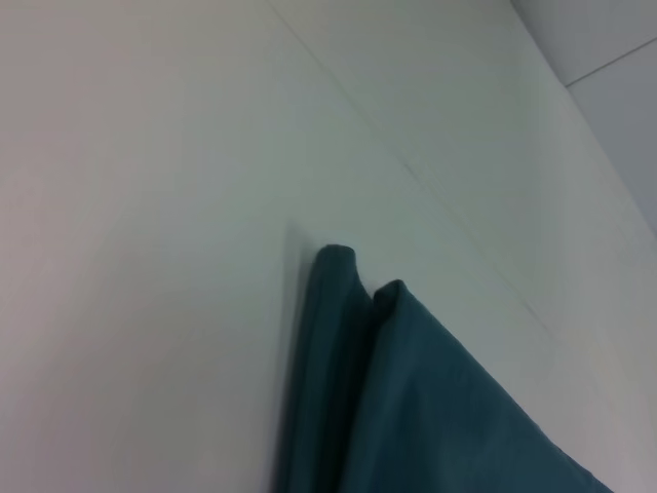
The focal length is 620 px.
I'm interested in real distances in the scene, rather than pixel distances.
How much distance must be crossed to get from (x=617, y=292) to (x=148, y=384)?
633 millimetres

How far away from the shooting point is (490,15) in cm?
71.6

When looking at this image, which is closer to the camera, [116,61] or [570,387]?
[116,61]

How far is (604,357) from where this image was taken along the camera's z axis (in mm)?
537

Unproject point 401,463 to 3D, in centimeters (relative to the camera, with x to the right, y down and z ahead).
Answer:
(3.0, 8.1, 24.0)

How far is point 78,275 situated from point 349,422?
0.111m

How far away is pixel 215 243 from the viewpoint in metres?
0.211

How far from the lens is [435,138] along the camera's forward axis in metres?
0.419

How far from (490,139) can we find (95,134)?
0.395 metres

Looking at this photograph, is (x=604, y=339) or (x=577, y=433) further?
(x=604, y=339)

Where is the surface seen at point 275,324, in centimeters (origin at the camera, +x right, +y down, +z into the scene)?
(-1.6, 2.6, 22.0)

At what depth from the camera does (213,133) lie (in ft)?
0.764

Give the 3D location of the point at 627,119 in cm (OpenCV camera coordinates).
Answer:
(46.9, -20.2, 97.1)

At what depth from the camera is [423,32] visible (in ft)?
1.600

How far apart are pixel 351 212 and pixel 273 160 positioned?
0.168 feet

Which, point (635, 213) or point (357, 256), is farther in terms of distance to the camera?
point (635, 213)

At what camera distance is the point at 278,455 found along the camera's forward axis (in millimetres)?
197

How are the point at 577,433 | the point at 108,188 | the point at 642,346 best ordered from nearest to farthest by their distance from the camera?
1. the point at 108,188
2. the point at 577,433
3. the point at 642,346

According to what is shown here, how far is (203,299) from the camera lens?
19.7 centimetres

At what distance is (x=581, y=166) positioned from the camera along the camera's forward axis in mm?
804

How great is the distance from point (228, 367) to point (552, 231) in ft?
1.454

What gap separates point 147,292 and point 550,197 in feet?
1.669

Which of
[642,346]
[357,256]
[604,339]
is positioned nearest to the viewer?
[357,256]
